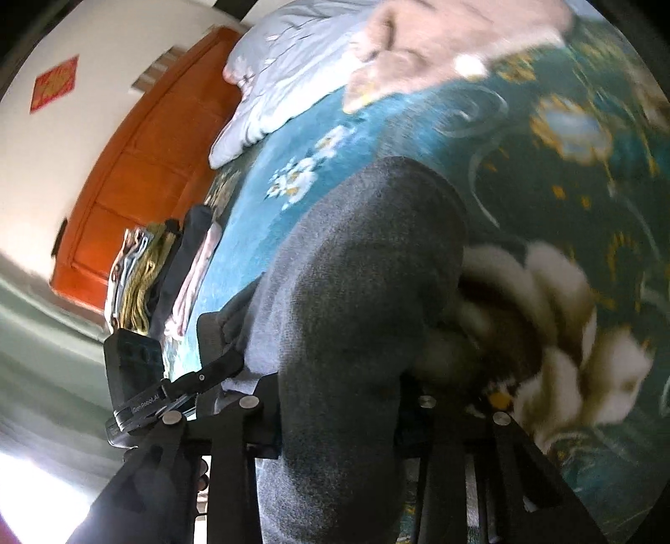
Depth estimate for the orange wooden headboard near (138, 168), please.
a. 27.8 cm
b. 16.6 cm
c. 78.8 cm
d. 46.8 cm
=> c
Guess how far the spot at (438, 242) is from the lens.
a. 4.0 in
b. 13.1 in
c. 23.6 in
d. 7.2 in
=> a
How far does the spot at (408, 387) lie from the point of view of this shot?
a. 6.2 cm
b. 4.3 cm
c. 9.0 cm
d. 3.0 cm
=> c
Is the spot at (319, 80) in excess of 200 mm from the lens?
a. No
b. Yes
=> b
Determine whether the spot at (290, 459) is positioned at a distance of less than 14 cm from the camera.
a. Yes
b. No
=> a
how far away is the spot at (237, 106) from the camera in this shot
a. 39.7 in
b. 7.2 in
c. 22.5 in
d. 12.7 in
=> a
